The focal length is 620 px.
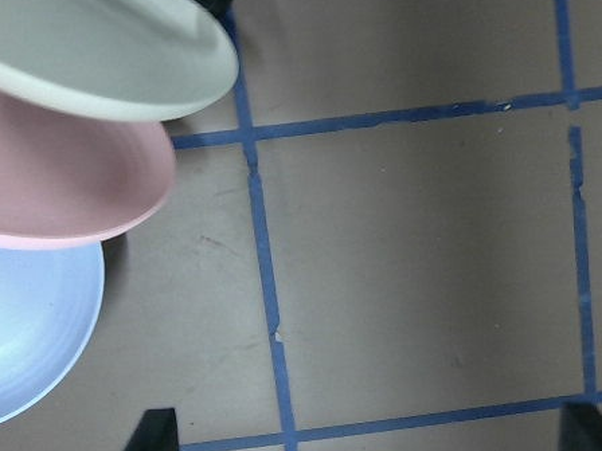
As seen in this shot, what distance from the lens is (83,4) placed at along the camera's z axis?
387mm

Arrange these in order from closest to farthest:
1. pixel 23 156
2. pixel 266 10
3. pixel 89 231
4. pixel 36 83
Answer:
1. pixel 36 83
2. pixel 89 231
3. pixel 23 156
4. pixel 266 10

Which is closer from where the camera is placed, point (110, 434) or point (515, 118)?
point (515, 118)

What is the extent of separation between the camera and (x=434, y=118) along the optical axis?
1.496ft

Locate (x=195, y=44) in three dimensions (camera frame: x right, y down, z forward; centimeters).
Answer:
(-7.0, -12.0, 40.9)

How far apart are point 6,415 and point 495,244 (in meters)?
0.361

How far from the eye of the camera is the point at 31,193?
33.8cm

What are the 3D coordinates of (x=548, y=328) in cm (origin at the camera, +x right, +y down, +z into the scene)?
(19.4, 8.0, 48.8)

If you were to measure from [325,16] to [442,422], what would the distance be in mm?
327

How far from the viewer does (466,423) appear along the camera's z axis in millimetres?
502

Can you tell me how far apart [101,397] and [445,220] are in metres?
0.299

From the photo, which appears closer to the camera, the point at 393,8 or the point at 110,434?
the point at 393,8

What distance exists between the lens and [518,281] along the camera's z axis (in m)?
0.480

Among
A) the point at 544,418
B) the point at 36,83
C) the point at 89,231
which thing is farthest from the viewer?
the point at 544,418

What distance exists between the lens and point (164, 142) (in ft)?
1.349

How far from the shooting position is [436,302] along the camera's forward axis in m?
0.483

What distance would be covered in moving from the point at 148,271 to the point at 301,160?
0.143m

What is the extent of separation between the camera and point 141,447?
130mm

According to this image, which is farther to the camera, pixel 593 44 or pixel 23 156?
pixel 593 44

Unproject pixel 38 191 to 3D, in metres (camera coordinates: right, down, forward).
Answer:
(-0.142, -0.019, 0.341)

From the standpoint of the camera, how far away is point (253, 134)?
17.98 inches

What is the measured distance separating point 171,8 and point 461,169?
0.779 ft

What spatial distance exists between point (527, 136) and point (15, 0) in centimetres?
35.1
